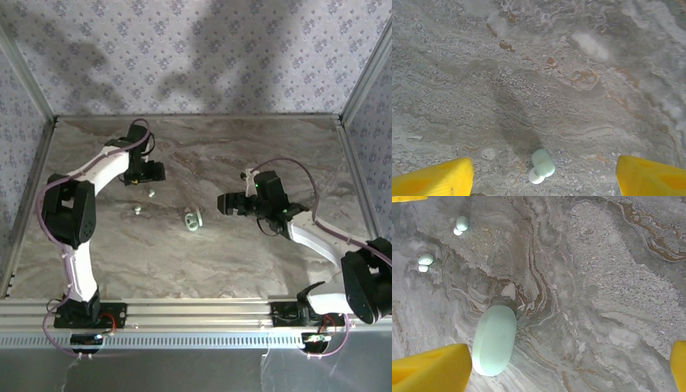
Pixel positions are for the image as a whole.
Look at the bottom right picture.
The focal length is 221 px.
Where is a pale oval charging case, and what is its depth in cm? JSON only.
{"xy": [494, 340], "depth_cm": 18.2}
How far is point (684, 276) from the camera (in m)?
0.178
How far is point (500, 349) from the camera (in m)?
0.187
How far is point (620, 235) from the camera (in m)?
0.214
